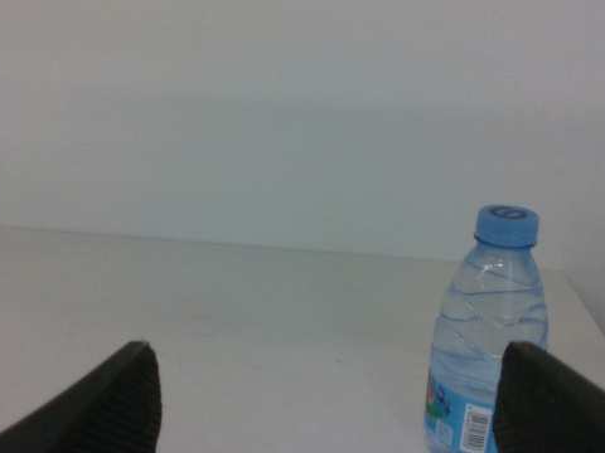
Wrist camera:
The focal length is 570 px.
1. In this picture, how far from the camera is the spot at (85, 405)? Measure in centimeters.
8.7
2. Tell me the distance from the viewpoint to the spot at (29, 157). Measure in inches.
26.7
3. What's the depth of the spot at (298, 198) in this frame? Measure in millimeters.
652
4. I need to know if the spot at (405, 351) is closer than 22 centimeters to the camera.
no
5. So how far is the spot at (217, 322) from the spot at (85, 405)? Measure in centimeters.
42.7
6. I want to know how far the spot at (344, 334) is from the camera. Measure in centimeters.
49.9
